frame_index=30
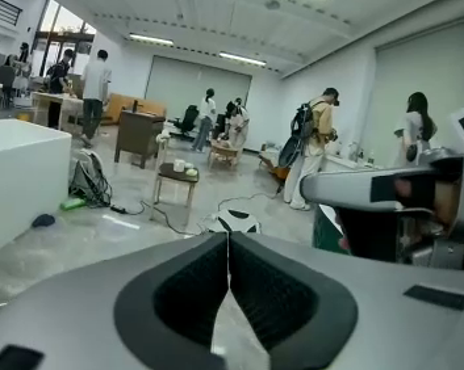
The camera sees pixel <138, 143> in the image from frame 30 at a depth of 2.52 meters.
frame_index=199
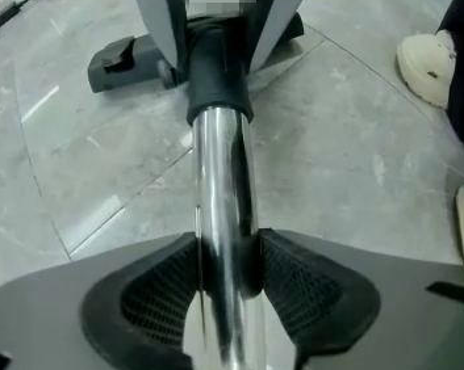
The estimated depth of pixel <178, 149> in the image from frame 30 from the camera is 4.18 meters.
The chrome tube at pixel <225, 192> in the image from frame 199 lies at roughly 0.11 meters from the camera.
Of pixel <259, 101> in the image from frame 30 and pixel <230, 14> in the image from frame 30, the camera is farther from pixel <259, 101> in the image from frame 30.
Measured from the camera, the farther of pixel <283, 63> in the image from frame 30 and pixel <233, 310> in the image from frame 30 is pixel <283, 63> in the image from frame 30.
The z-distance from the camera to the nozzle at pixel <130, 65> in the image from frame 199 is 0.15 meters.
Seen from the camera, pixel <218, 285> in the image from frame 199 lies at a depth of 0.10 meters.
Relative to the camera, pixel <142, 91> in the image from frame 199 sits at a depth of 0.19 meters.
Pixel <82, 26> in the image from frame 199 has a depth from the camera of 0.22 meters.
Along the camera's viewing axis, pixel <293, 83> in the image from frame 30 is 4.52 meters out.
